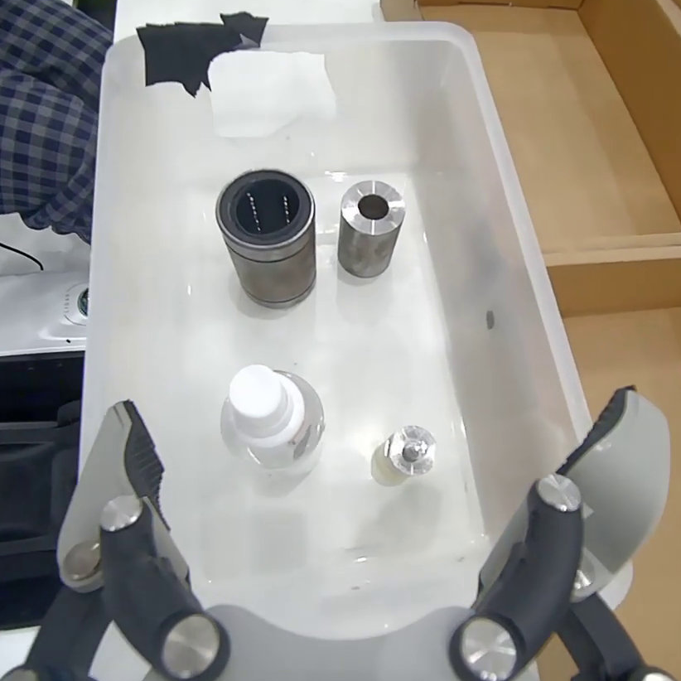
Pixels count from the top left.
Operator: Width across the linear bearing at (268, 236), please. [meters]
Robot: 0.046 meters
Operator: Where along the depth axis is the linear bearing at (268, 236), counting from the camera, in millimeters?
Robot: 201 millimeters
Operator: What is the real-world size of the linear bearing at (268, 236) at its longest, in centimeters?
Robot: 8.0 centimeters
